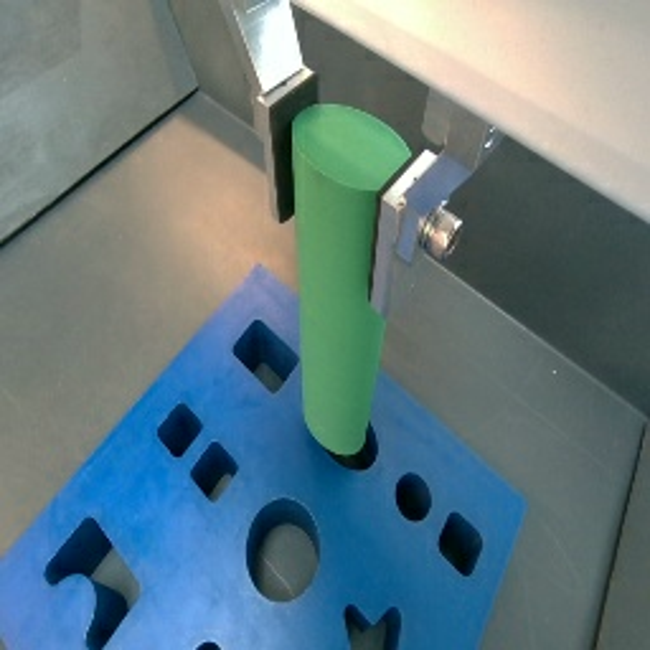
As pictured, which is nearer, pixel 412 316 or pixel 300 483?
pixel 300 483

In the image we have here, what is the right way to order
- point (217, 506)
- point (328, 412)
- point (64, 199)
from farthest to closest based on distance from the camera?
point (64, 199) > point (217, 506) > point (328, 412)

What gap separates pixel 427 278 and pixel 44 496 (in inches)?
13.51

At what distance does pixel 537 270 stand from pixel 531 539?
160 mm

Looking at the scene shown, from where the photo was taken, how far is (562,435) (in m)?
0.317

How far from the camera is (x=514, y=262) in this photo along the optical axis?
338 mm

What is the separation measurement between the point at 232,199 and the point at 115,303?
140 millimetres

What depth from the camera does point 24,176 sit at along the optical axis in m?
0.392

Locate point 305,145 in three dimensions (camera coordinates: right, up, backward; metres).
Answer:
(-0.004, 0.043, -0.126)

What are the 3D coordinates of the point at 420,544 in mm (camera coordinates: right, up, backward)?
(60, -97, -233)

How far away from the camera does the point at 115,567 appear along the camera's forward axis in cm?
26.6

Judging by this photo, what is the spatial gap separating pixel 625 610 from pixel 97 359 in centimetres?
40.8

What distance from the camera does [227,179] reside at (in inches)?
16.96

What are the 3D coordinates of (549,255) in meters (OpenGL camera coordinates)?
(0.186, 0.042, -0.315)

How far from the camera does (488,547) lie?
0.763 feet

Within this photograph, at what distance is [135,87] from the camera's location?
0.452 metres

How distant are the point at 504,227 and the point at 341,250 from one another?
0.249 meters

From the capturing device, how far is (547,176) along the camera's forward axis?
0.288 m

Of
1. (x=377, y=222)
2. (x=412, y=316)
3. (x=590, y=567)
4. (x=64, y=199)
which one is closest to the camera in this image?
(x=377, y=222)

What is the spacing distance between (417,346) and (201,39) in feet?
1.159

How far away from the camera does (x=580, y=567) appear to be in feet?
0.905

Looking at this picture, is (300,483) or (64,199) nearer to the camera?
(300,483)

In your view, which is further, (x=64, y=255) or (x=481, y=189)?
(x=64, y=255)
